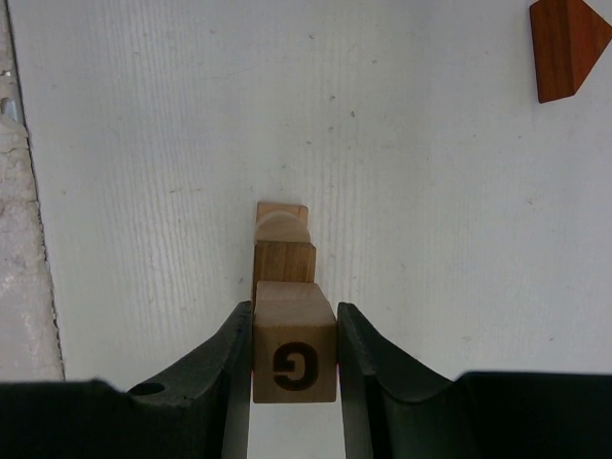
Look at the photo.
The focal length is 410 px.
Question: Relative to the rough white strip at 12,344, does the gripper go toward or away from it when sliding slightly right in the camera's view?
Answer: Away from

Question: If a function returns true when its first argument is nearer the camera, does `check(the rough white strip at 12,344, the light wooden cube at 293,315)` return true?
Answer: No

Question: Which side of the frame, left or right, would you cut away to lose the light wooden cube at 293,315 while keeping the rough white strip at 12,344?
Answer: Right

